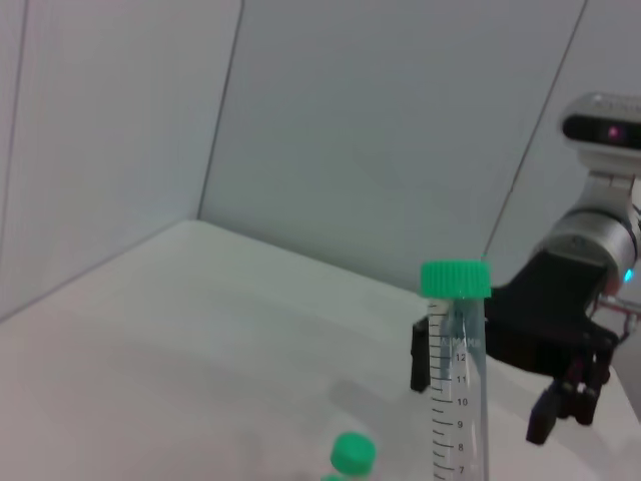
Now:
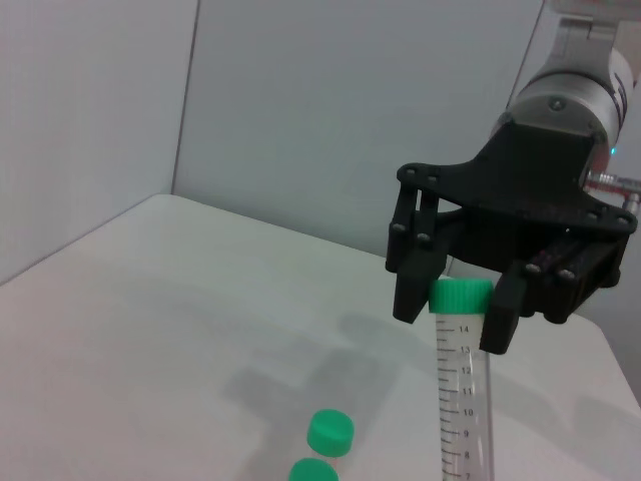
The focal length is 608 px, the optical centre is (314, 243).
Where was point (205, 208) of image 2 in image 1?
[230, 234]
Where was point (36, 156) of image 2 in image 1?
[79, 182]
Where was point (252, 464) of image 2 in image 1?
out of view
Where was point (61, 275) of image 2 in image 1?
[94, 294]
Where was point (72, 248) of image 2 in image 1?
[105, 268]
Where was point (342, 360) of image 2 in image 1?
[358, 387]
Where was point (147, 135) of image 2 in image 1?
[179, 163]
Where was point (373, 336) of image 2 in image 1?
[388, 365]
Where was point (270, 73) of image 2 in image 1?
[298, 108]
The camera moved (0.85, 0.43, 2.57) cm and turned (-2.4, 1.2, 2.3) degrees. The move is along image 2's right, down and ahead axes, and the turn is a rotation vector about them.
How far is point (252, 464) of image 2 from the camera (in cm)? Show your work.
Same point in image 1: out of view, so can't triangulate
Depth by eye ≈ 39.9 cm
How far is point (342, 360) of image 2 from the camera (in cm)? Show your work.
Same point in image 1: (358, 387)
Lens distortion: small
With the camera's turn undone = (358, 387) rotated by (2.4, -1.2, -2.3) degrees = (350, 359)
Shift in x = 350 − 342 = 8 px, too small to triangulate
Depth by eye ≈ 53.4 cm
